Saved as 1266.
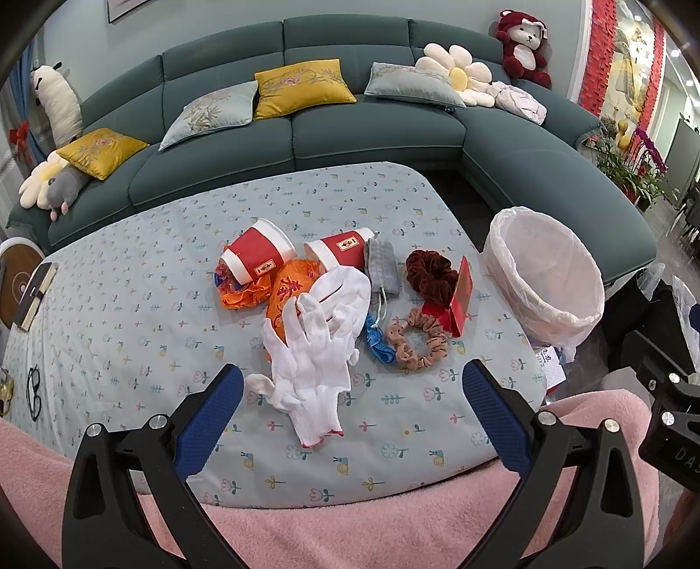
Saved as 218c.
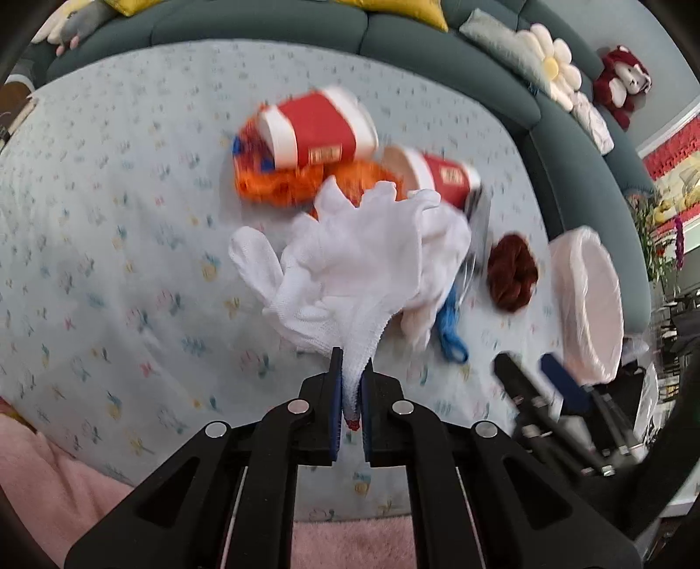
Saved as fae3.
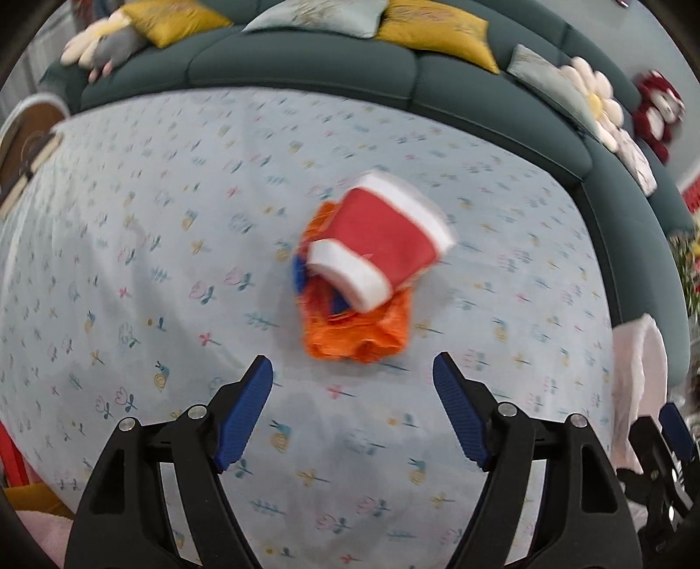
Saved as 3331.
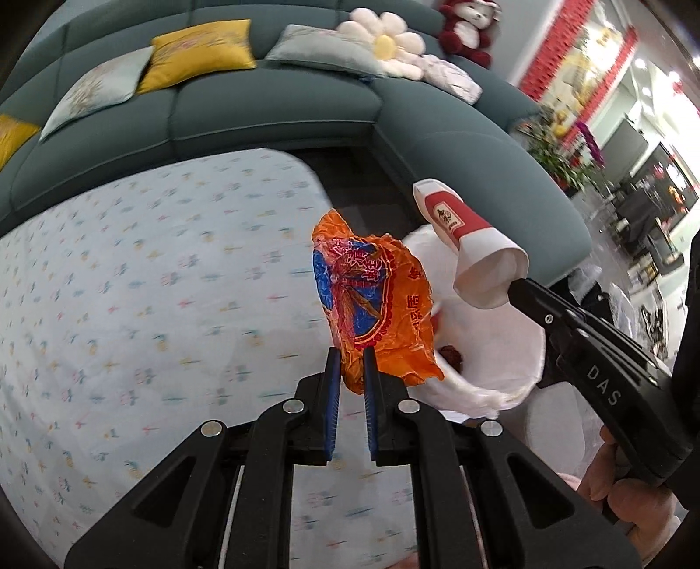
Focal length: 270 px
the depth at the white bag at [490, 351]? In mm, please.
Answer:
I'd say 408 mm.
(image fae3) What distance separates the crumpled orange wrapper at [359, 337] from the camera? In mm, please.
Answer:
That's 167 mm.
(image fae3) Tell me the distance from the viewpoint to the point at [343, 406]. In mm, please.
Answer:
166 mm or so.
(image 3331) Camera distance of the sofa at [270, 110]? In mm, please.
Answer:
Around 652 mm.
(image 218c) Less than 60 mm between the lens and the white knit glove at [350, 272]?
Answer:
no
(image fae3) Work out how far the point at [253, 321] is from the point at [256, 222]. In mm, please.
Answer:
Roughly 86 mm in a straight line.
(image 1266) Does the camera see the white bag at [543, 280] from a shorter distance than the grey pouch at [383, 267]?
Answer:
no
